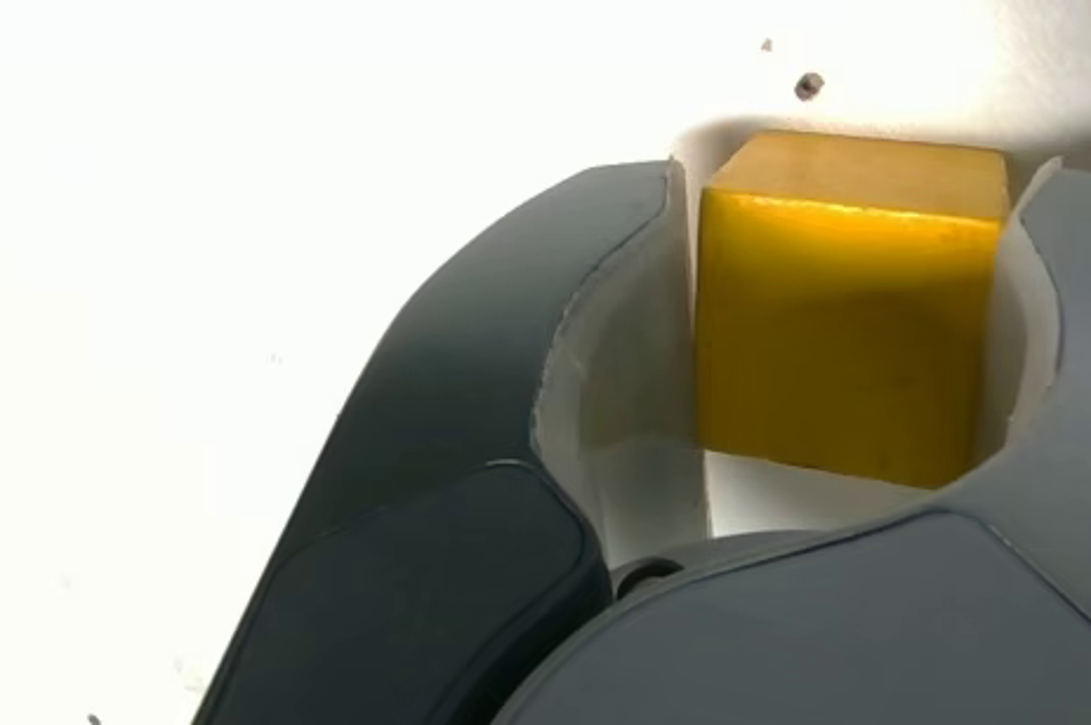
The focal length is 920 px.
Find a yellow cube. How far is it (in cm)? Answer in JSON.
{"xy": [847, 304], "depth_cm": 11.8}
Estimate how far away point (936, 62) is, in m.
0.145
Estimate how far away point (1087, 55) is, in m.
0.139
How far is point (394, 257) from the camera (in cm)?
18.8
